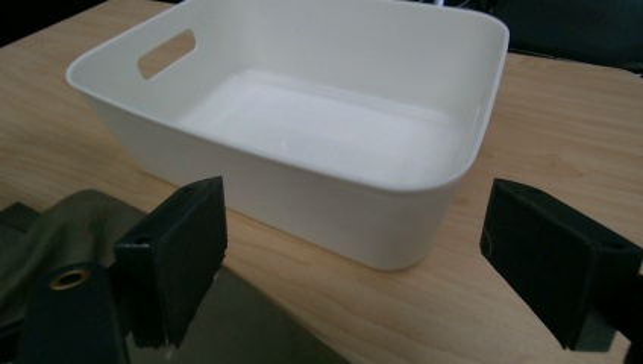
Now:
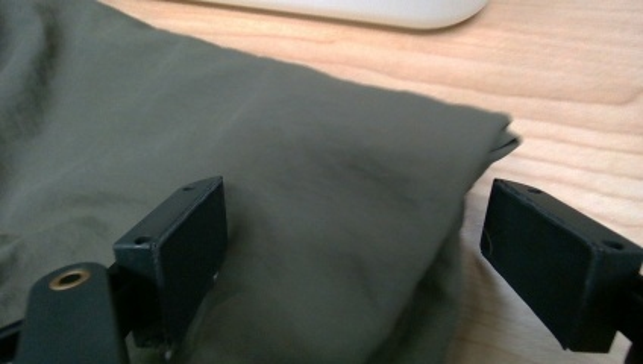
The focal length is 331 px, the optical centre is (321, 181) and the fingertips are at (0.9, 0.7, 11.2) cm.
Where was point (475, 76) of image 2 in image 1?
[408, 321]
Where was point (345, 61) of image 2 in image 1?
[315, 288]
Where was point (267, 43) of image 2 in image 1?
[259, 254]
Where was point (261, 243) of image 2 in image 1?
out of view
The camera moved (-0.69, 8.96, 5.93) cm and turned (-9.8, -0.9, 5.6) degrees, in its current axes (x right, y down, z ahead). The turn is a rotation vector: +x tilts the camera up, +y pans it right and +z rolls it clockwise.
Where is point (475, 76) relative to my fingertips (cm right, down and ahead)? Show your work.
Match in image 1: (408, 321)
Lens distortion: small
Corrected for the turn = (408, 321) rotated by (9.8, 0.9, -5.6) degrees = (419, 250)
Parallax in y = 250 − 76 = 174 px
Pixels from centre = 250 − 181 = 69 px
Depth = (focal length × move down − pixels from centre × move ahead) / parallax = (331 × 8.96 − 69 × 5.93) / 174 = (2965.76 − 409.17) / 174 = 2556.59 / 174 = 14.7 cm
Right of the camera = (x − centre x) × depth / focal length = (475 − 321) × 14.7 / 331 = 6.8 cm
Down from the camera = (y − centre y) × depth / focal length = (76 − 181) × 14.7 / 331 = -4.7 cm
Offset = (right, down, depth) − fingertips = (6.8, -4.7, 14.7) − (0.9, 0.7, 11.2) = (5.9, -5.4, 3.5) cm
Would closing now pinch that exact spot? no
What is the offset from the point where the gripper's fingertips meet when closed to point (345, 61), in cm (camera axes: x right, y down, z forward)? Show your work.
Match in image 1: (315, 288)
Lens distortion: small
Corrected for the turn = (315, 288) rotated by (9.8, 0.9, -5.6) degrees = (328, 228)
Parallax in y = 228 − 61 = 167 px
Pixels from centre = 228 − 181 = 47 px
Depth = (focal length × move down − pixels from centre × move ahead) / parallax = (331 × 8.96 − 47 × 5.93) / 167 = (2965.76 − 278.71) / 167 = 2687.05 / 167 = 16.1 cm
Right of the camera = (x − centre x) × depth / focal length = (345 − 321) × 16.1 / 331 = 1.2 cm
Down from the camera = (y − centre y) × depth / focal length = (61 − 181) × 16.1 / 331 = -5.8 cm
Offset = (right, down, depth) − fingertips = (1.2, -5.8, 16.1) − (0.9, 0.7, 11.2) = (0.3, -6.5, 4.9) cm
Would closing now pinch that exact spot? no
